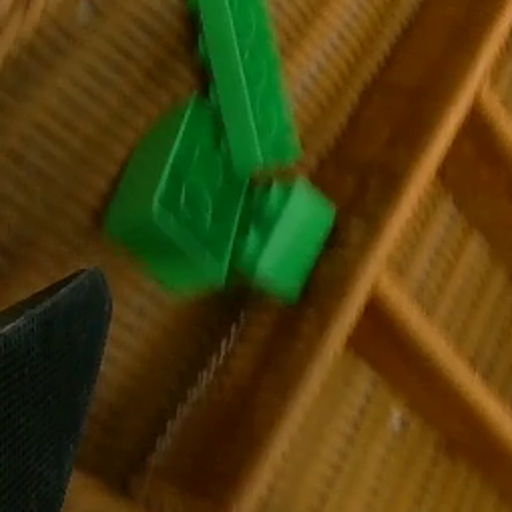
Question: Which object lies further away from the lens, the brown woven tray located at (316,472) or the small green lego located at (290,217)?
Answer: The brown woven tray.

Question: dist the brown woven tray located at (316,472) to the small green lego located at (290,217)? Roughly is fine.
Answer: 10 cm.

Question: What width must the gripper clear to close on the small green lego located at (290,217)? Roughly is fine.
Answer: 3 cm.

